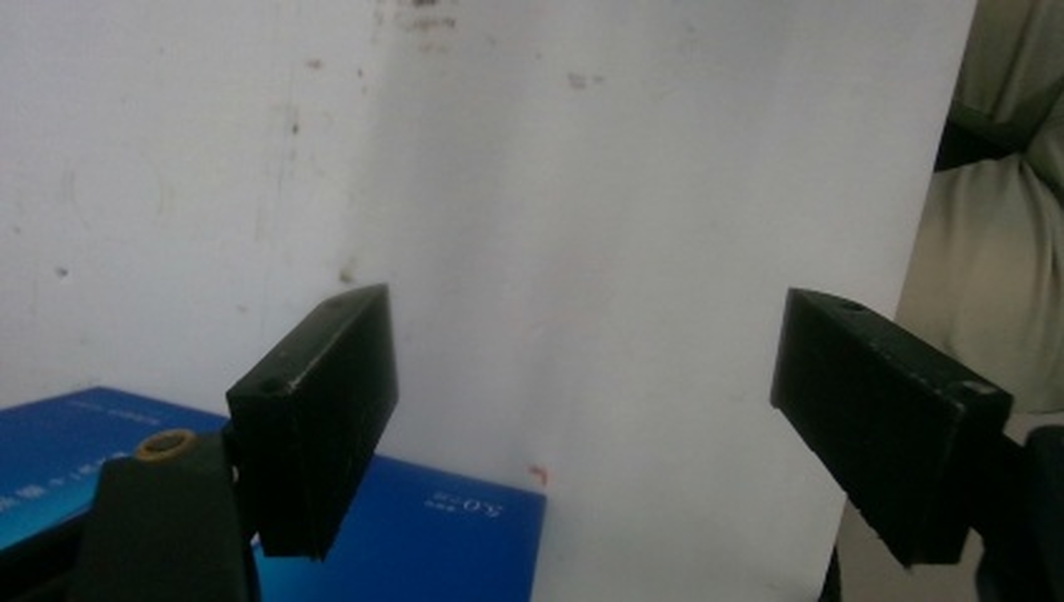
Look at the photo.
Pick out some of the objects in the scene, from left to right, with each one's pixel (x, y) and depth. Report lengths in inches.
- blue book: [410, 533], 8.4 in
- beige cushion: [984, 279], 13.4 in
- beige cushion: [1010, 81], 14.6 in

